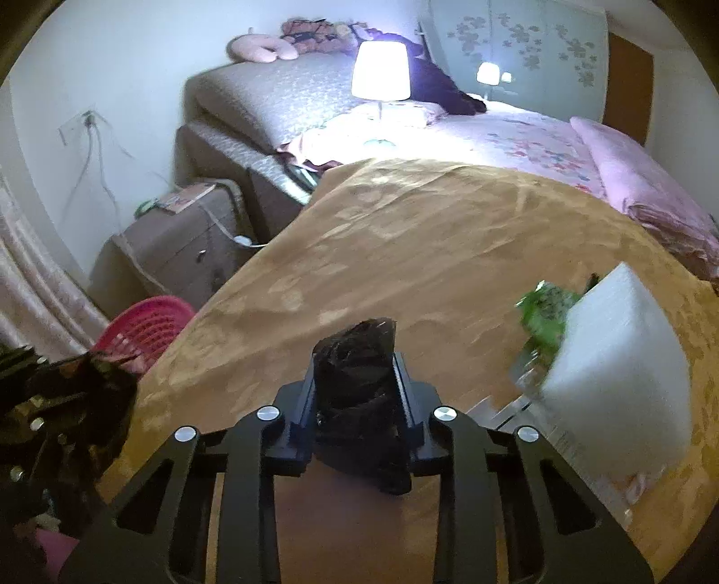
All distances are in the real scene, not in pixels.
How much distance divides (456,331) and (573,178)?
0.858 m

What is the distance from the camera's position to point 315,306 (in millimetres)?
171

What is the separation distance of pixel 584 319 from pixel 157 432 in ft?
0.738

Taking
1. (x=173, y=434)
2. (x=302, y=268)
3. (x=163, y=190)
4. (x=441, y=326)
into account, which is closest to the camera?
(x=173, y=434)

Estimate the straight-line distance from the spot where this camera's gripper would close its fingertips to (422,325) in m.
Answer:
0.048

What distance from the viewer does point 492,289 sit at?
0.551 feet

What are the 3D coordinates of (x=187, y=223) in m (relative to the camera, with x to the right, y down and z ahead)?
(-0.537, -0.230, 0.735)

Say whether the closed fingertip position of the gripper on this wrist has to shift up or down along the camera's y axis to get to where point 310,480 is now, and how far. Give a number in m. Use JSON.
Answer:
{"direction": "down", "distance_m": 0.047}

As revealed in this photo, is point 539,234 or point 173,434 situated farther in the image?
point 539,234

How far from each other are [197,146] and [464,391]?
1.175m

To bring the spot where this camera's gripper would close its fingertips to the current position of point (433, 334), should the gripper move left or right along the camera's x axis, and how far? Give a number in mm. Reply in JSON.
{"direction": "right", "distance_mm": 42}

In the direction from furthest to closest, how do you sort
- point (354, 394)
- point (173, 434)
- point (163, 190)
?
1. point (163, 190)
2. point (354, 394)
3. point (173, 434)

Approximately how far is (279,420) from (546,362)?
4.41 inches

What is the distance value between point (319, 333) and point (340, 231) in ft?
0.316

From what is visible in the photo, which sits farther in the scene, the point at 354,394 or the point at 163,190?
the point at 163,190

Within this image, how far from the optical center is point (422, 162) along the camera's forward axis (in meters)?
0.303

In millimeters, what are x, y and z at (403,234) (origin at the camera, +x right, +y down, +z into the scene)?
(36, -48, 211)

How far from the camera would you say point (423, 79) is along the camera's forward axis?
1089 millimetres

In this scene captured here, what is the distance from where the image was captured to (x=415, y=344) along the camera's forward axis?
147mm

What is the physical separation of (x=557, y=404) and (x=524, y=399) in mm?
21

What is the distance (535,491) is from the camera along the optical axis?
0.043m

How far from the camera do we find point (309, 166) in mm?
796

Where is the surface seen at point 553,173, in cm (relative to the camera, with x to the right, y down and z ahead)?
(59.8, -37.3, 62.5)

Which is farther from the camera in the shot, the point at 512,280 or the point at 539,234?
the point at 539,234

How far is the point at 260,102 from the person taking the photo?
2.528 ft

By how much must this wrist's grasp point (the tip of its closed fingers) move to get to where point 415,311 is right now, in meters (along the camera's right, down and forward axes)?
(0.033, -0.027, 0.033)

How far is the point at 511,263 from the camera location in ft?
0.595
